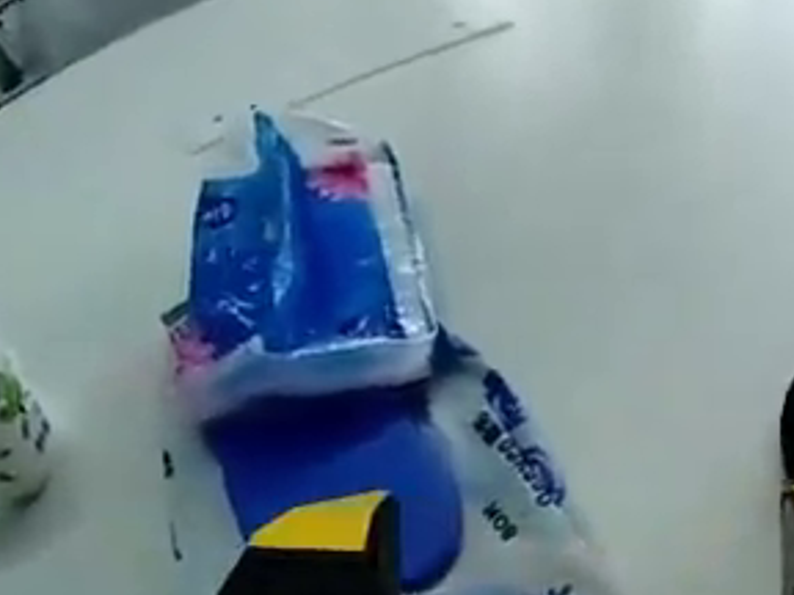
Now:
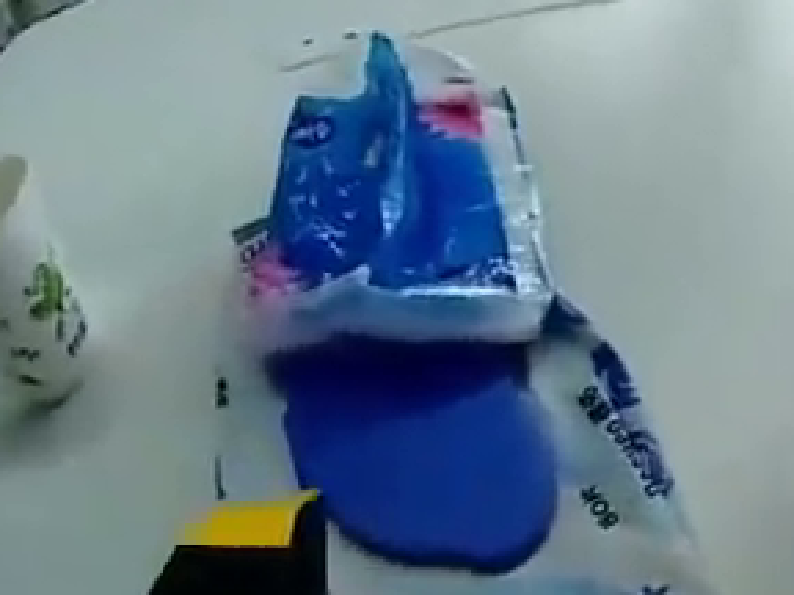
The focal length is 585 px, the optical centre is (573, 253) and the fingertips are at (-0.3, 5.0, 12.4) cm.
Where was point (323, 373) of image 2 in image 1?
[250, 434]
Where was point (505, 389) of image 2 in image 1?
[406, 426]
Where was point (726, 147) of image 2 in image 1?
[618, 159]
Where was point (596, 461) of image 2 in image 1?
[494, 479]
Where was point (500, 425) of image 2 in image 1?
[406, 458]
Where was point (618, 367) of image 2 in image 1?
[506, 391]
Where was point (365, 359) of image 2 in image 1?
[283, 416]
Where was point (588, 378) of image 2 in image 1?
[480, 405]
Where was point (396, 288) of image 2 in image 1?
[292, 351]
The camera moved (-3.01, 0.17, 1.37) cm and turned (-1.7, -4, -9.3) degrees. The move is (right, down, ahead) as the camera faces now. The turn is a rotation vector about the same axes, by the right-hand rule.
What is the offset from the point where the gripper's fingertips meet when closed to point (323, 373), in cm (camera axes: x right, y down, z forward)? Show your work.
In image 1: (250, 434)
Lens distortion: too large to triangulate
Estimated depth ≈ 17.4 cm
Right of the camera ≈ -8.1 cm
Down from the camera ≈ 3.9 cm
Offset = (right, down, depth) − fingertips = (-8.1, 3.9, 17.4) − (-0.3, 5.0, 12.4) = (-7.8, -1.1, 5.0) cm
Between the fingers? no
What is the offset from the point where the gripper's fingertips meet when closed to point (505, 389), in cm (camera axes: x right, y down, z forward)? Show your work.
In image 1: (406, 426)
Lens distortion: too large to triangulate
Estimated depth ≈ 17.6 cm
Right of the camera = (x − centre x) × depth / focal length = (505 − 573) × 17.6 / 585 = -2.0 cm
Down from the camera = (y − centre y) × depth / focal length = (389 − 253) × 17.6 / 585 = 4.1 cm
Offset = (right, down, depth) − fingertips = (-2.0, 4.1, 17.6) − (-0.3, 5.0, 12.4) = (-1.7, -0.9, 5.2) cm
Between the fingers? no
